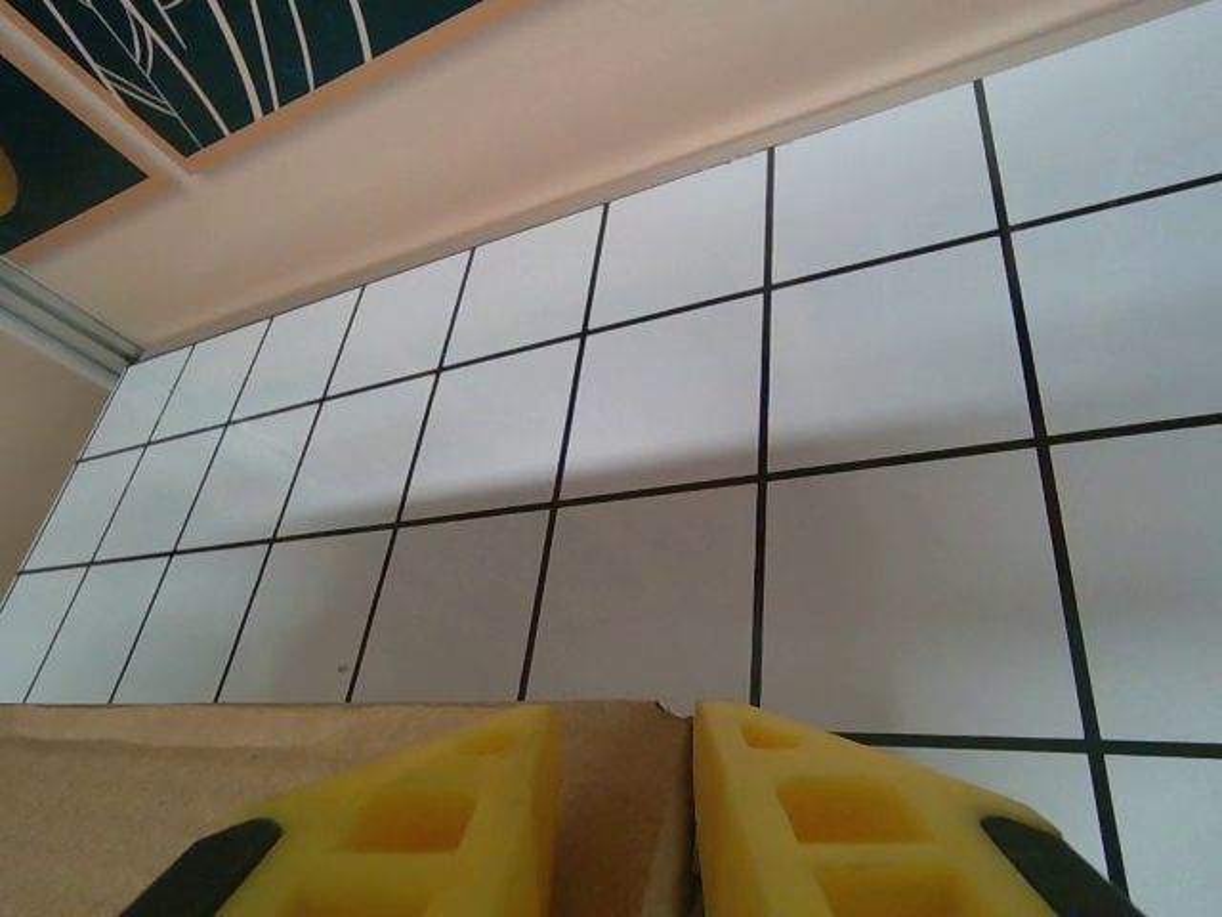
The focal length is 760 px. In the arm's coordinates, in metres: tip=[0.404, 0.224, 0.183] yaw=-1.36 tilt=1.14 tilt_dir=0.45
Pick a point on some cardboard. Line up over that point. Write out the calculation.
Cardboard: at (107, 788)
Where the gripper would land: (905, 887)
Gap right in the picture ≈ -0.132 m
Gap up in the picture ≈ 0.012 m
Picture right, in the arm's axes = (cos(yaw), sin(yaw)) = (cos(-1.36), sin(-1.36)) = (0.209, -0.978)
Picture up, in the arm's axes = (-sin(yaw), cos(yaw)) = (0.978, 0.209)
Move = gap right * picture right + gap up * picture up = -0.132 * (0.209, -0.978) + 0.012 * (0.978, 0.209) = (-0.016, 0.132) m
New position = tip + move = (0.404, 0.224) + (-0.016, 0.132) = (0.388, 0.356) m
Length of the move = sqrt((-0.016)^2 + 0.132^2) = 0.133 m
Lined up already (within 0.02 m)? 0.133 >= 0.02, so no
